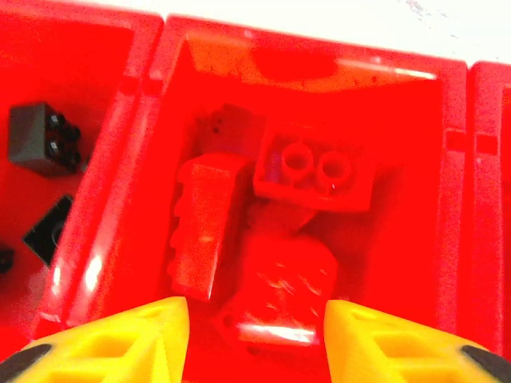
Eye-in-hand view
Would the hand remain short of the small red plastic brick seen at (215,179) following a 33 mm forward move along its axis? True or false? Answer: true
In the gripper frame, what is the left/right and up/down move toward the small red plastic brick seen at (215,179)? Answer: 17 mm left / 23 mm up
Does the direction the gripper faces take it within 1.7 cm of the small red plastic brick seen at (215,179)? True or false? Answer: false
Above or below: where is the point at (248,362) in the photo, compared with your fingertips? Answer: below
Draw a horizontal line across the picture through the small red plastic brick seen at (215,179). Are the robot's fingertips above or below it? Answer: below
